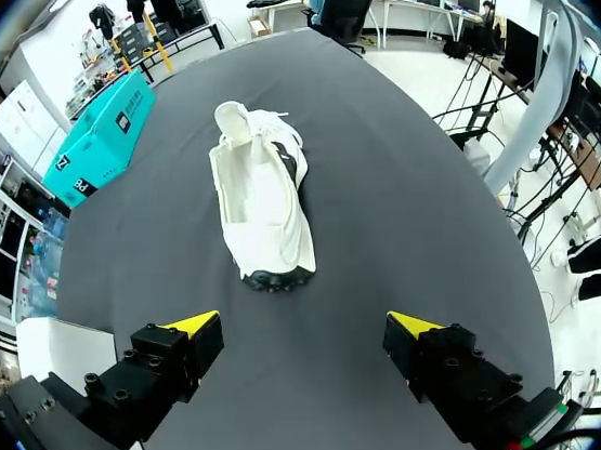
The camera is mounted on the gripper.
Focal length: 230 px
30 inches: is point x=120, y=204 farther than that from the camera? Answer yes or no.
No
Estimate depth: point x=325, y=358. I need it in inches.
8.6 inches
From this vantage point, how far off is point x=135, y=235, in inches?
13.3 inches
i need the depth for point x=434, y=92
I need it in inches.
63.9 inches
What distance is point x=311, y=348 from the camera at, in inches?
8.9 inches
Could you figure out which of point x=331, y=209 and point x=448, y=93 is farther away?
Point x=448, y=93
